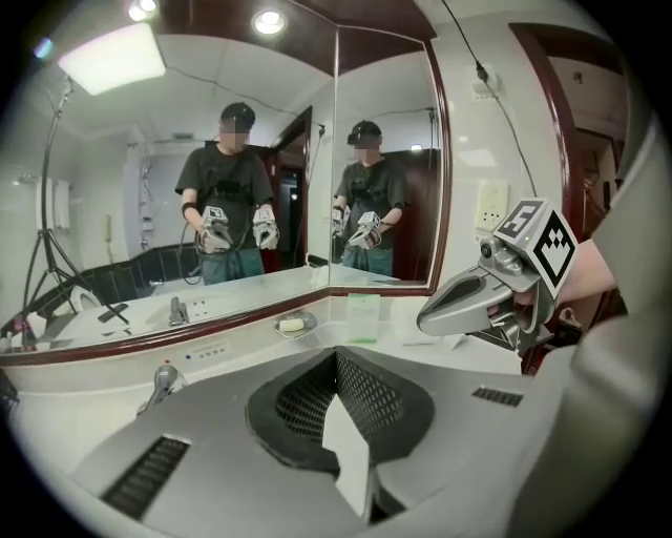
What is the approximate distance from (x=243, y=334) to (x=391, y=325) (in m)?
0.446

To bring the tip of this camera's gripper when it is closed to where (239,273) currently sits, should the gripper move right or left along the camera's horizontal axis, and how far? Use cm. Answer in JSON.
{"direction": "left", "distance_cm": 58.7}

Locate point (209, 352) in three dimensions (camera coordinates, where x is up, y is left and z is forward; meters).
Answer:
(-0.205, 0.297, 0.293)

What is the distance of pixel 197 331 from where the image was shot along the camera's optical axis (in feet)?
0.885

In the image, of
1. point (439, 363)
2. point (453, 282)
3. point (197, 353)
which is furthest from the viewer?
point (439, 363)

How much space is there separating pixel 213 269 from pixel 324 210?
736 mm

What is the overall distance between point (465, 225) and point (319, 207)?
0.754 meters

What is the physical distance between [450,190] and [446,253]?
210mm

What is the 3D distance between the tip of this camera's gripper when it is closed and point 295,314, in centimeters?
34.4

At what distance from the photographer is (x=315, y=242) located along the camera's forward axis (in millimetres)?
1014

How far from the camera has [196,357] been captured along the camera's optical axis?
0.273 m

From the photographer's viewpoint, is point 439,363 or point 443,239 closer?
point 439,363

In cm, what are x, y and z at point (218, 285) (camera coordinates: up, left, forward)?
(-10.3, 64.4, 77.3)

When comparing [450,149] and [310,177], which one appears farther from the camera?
[310,177]

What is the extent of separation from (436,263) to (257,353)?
0.618 meters

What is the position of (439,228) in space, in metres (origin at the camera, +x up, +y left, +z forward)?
(0.126, -0.347, 0.455)

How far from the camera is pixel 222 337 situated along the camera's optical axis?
0.311 m

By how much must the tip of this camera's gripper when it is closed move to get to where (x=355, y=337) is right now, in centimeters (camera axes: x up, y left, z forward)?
(-15.6, -5.6, 33.1)

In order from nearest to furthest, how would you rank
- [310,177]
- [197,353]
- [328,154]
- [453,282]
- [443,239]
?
[453,282] → [197,353] → [443,239] → [328,154] → [310,177]

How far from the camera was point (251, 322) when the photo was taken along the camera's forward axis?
0.351 m

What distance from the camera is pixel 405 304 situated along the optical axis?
457 millimetres

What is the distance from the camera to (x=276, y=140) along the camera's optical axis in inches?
48.86

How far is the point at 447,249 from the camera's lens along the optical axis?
0.462m

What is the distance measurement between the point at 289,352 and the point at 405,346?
1.104ft

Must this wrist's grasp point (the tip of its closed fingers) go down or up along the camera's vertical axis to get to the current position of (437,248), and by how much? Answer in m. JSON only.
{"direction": "up", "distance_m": 0.115}

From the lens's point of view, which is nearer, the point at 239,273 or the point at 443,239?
the point at 443,239

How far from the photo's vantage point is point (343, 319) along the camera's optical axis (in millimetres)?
525
